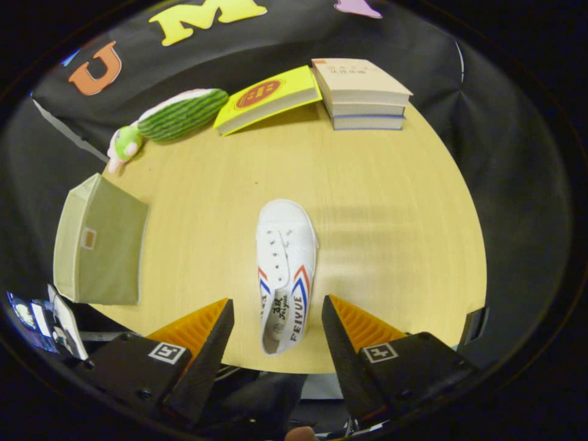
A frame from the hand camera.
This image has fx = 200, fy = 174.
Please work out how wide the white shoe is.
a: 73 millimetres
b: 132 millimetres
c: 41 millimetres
a

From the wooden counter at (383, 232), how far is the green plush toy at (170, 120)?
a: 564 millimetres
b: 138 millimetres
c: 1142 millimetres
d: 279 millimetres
a

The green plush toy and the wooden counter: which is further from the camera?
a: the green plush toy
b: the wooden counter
a

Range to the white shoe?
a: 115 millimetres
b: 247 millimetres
b

